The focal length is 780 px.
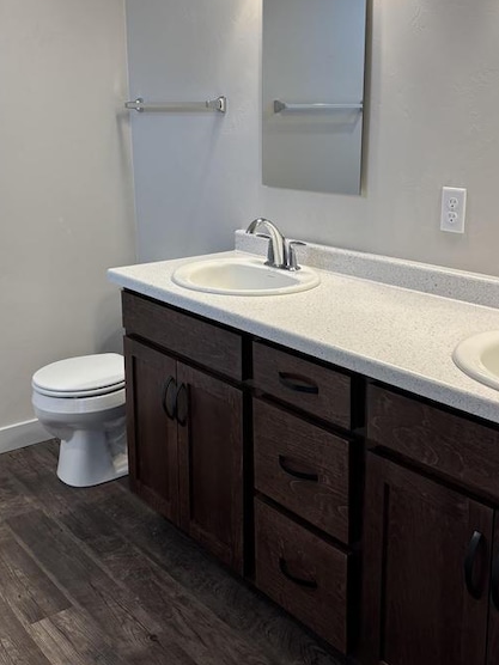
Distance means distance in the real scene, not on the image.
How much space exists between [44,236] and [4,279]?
24 centimetres

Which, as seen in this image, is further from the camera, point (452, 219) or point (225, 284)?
point (225, 284)

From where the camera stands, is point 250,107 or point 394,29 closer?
point 394,29

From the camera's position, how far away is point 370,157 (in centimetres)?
225

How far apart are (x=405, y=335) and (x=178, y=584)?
3.53 feet

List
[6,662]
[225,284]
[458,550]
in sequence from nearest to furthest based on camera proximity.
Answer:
[458,550]
[6,662]
[225,284]

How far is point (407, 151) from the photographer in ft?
7.01

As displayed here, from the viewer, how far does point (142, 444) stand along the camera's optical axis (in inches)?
100

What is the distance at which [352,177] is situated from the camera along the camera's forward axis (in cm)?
231

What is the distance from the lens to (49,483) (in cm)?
295

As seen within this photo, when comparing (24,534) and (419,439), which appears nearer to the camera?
(419,439)

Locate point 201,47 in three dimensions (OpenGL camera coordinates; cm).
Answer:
(-17, 104, -279)

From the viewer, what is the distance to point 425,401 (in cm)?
155

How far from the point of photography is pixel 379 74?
7.11ft

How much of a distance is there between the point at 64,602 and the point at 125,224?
165 centimetres

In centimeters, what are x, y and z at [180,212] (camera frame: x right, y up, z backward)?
(-28, 48, -309)

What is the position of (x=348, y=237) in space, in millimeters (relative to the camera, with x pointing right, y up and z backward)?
(304, 293, -2388)

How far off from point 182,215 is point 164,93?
19.1 inches

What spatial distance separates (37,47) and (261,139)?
1036 millimetres

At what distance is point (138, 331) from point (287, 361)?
2.37 ft

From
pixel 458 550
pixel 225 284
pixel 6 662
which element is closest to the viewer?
pixel 458 550

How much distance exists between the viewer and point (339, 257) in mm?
2371

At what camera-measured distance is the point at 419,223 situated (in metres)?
2.15
